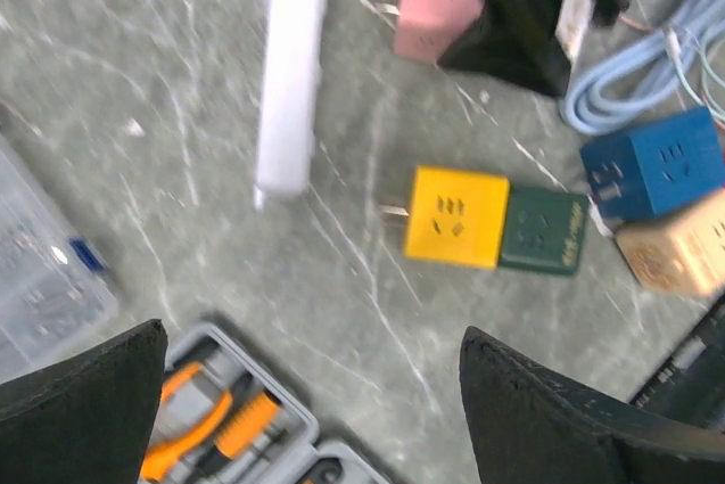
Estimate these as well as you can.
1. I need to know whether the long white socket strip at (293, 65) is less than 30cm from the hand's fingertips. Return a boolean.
true
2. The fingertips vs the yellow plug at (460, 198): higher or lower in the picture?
lower
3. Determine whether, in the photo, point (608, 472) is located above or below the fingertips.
below
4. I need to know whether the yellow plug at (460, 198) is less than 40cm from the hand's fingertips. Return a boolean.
true
